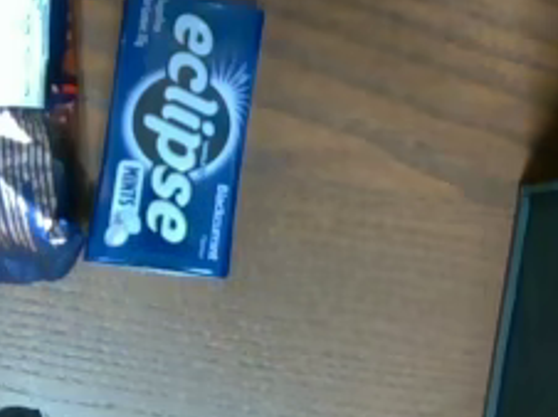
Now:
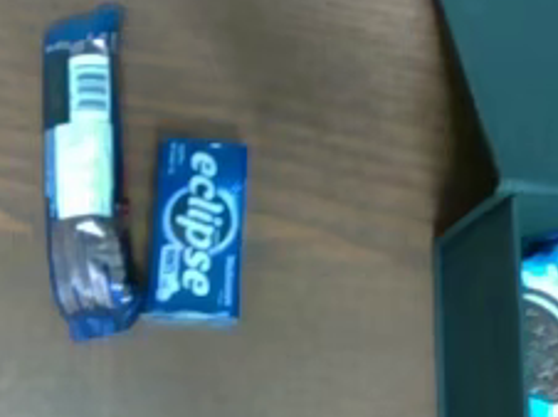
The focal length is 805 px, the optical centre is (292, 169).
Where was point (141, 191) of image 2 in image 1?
[99, 58]
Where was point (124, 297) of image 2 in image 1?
[55, 238]
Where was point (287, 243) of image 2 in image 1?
[309, 156]
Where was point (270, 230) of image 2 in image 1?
[285, 136]
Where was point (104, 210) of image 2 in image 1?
[32, 98]
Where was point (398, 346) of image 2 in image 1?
[451, 318]
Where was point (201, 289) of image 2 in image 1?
[174, 233]
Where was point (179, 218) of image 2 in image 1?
[148, 119]
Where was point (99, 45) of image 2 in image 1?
out of view
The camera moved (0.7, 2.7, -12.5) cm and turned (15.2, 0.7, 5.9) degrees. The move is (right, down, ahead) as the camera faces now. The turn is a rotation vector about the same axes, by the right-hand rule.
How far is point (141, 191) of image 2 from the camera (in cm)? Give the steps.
Match in image 1: (99, 58)
Lens distortion: small
Without the rotation = (99, 58) rotated by (-15.2, -0.7, -5.9) degrees = (89, 294)
Shift in y = 294 - 191 = 103 px
Pixels from centre = 294 - 169 = 125 px
Depth = (focal length * move down - pixels from centre * move ahead) / shift = (805 * 2.7 - 125 * (-12.5)) / 103 = (2173.5 - (-1562.5)) / 103 = 3736 / 103 = 36.3 cm
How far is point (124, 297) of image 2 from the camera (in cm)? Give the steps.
Match in image 1: (55, 238)
Lens distortion: small
Without the rotation = (55, 238) rotated by (-15.2, -0.7, -5.9) degrees = (49, 491)
Shift in y = 491 - 297 = 194 px
Pixels from centre = 491 - 169 = 322 px
Depth = (focal length * move down - pixels from centre * move ahead) / shift = (805 * 2.7 - 322 * (-12.5)) / 194 = (2173.5 - (-4025)) / 194 = 6198.5 / 194 = 32.0 cm
